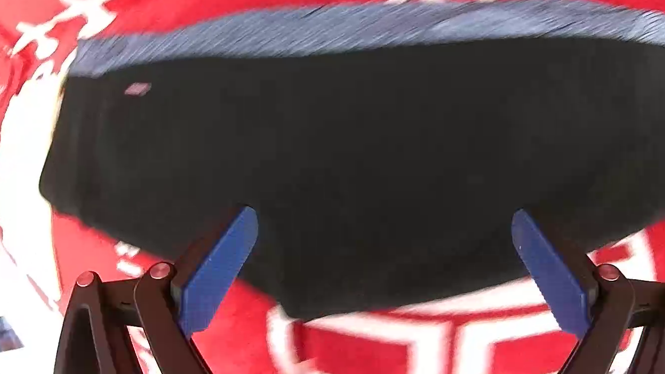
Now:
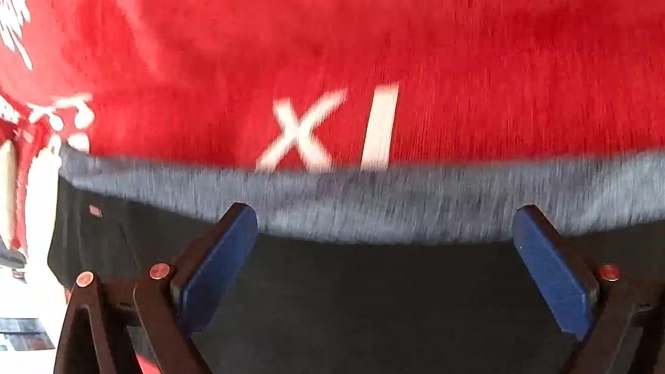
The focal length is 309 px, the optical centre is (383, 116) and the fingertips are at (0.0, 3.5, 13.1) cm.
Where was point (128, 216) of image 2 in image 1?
[187, 81]
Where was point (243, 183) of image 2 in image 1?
[372, 13]
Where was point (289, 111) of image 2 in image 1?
out of view
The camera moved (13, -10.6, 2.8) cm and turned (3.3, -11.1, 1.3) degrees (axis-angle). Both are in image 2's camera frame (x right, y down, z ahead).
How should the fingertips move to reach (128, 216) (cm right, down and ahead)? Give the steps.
Match in image 1: (187, 81)
Lens distortion: too large to triangulate
Estimated depth ≈ 20.6 cm
Right of the camera ≈ -24.2 cm
Down from the camera ≈ 9.6 cm
Offset = (right, down, depth) - fingertips = (-24.2, 9.6, 20.6) - (0.0, 3.5, 13.1) = (-24.2, 6.1, 7.5) cm
Would the fingertips close on that exact spot? no
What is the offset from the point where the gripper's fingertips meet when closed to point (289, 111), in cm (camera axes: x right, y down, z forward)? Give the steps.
Match in image 1: out of view, so can't triangulate
Estimated depth ≈ 21.3 cm
Right of the camera ≈ -6.7 cm
Down from the camera ≈ -0.3 cm
Offset = (right, down, depth) - fingertips = (-6.7, -0.3, 21.3) - (0.0, 3.5, 13.1) = (-6.7, -3.8, 8.2) cm
Would the fingertips close on that exact spot? no
